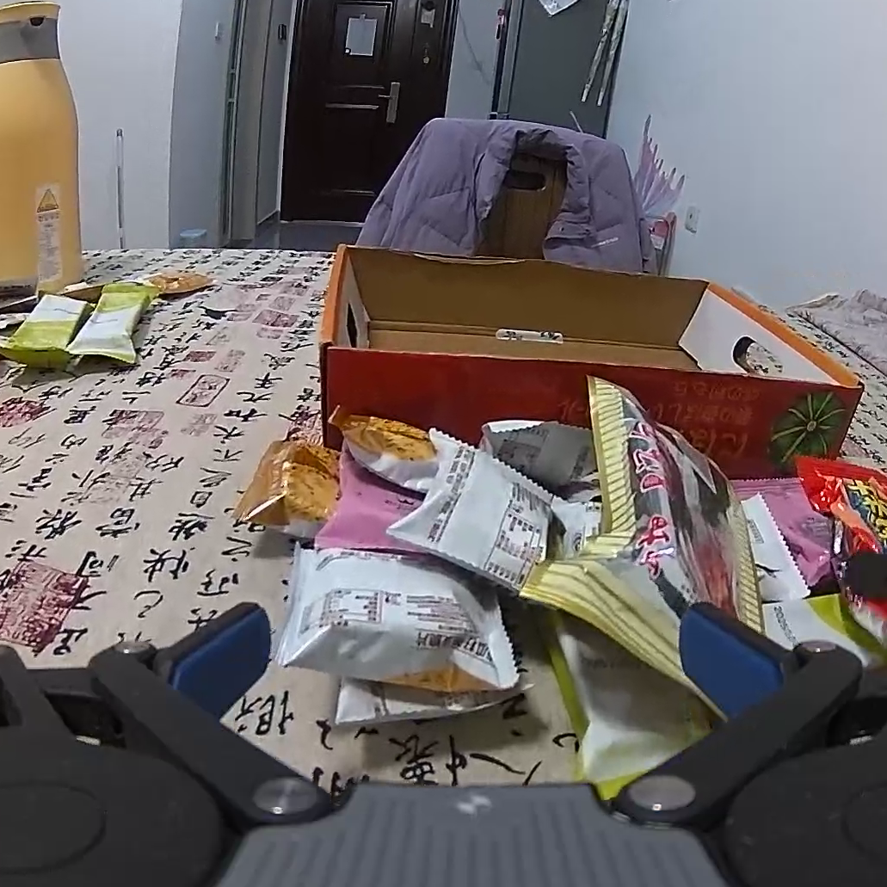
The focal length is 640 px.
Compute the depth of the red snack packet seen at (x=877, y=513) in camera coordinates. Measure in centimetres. 25.7 cm
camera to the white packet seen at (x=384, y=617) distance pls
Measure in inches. 7.4 in
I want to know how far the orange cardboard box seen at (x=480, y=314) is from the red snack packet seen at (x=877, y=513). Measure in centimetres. 35.8 cm
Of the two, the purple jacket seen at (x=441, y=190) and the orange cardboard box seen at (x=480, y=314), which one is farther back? the purple jacket
